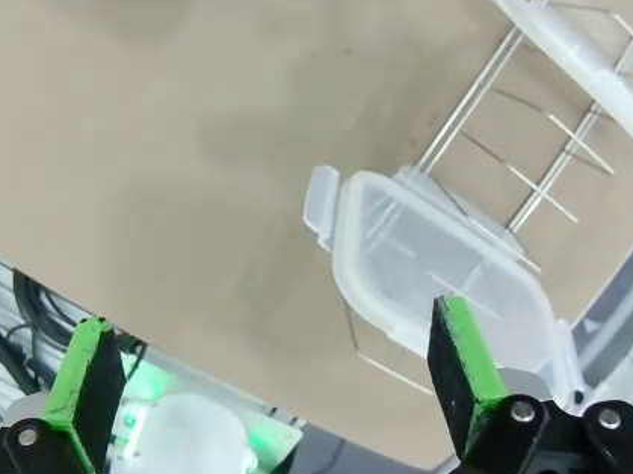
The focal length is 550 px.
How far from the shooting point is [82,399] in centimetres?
10.4

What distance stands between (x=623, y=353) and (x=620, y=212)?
1.32m

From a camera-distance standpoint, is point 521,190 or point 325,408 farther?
point 325,408

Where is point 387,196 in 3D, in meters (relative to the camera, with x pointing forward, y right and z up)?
(0.370, 0.048, 0.027)

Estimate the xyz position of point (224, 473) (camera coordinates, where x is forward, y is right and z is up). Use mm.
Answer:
(587, -103, -273)

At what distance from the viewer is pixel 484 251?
0.42m

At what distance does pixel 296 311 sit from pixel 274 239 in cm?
6.6

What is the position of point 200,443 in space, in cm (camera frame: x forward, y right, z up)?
(59.5, -13.1, -23.9)

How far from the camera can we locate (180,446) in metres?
0.58

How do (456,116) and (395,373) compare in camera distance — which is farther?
(395,373)

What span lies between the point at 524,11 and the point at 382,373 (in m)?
0.33

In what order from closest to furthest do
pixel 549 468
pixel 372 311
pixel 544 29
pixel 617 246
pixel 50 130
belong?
1. pixel 549 468
2. pixel 544 29
3. pixel 372 311
4. pixel 50 130
5. pixel 617 246

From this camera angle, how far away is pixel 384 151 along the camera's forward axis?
39.3cm

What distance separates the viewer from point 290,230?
1.363ft

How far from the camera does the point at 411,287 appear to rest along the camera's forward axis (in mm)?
313

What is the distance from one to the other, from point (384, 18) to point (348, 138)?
0.09 meters

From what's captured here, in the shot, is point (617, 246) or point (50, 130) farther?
point (617, 246)

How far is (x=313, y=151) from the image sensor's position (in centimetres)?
39.3

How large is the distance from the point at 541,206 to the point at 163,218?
0.969ft

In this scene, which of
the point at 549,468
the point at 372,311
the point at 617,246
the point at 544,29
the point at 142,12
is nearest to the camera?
the point at 549,468

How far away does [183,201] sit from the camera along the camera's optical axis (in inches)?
15.96

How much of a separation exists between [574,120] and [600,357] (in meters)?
1.44

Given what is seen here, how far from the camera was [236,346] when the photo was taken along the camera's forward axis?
17.97 inches
